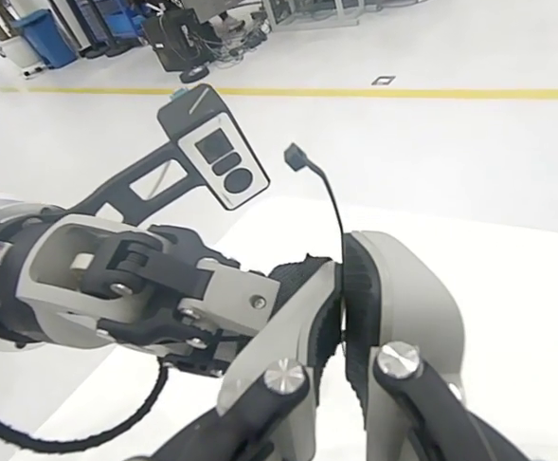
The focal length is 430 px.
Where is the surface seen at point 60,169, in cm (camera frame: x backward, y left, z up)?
(-296.6, 136.0, 37.0)

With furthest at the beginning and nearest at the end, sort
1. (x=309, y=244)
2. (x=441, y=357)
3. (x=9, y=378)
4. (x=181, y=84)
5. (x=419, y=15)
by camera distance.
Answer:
(x=181, y=84) → (x=419, y=15) → (x=9, y=378) → (x=309, y=244) → (x=441, y=357)

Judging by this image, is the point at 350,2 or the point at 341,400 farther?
the point at 350,2

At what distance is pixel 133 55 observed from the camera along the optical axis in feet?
15.54

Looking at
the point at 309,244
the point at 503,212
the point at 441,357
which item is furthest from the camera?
the point at 503,212

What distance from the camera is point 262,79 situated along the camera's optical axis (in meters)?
3.22

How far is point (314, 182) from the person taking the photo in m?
1.99

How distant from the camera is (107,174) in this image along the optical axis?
8.919ft

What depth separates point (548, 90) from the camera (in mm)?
1916

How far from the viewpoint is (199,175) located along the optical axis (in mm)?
250

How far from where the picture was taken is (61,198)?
2.63m

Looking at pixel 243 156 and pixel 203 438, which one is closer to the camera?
pixel 203 438

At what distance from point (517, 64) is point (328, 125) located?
1.10 m

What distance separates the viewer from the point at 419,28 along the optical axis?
3024 millimetres

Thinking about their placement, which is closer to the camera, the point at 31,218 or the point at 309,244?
the point at 31,218

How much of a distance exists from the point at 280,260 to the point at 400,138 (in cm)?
165.0

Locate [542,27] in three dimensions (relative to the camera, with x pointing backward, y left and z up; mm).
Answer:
(-2436, -1611, 1224)

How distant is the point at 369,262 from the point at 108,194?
0.18m

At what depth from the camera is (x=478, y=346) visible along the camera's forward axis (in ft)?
1.25

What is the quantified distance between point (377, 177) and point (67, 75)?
418.3cm

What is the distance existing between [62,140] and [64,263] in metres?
3.56

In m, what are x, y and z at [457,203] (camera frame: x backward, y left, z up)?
(-1.554, -0.694, 0.100)

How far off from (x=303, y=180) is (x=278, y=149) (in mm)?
380
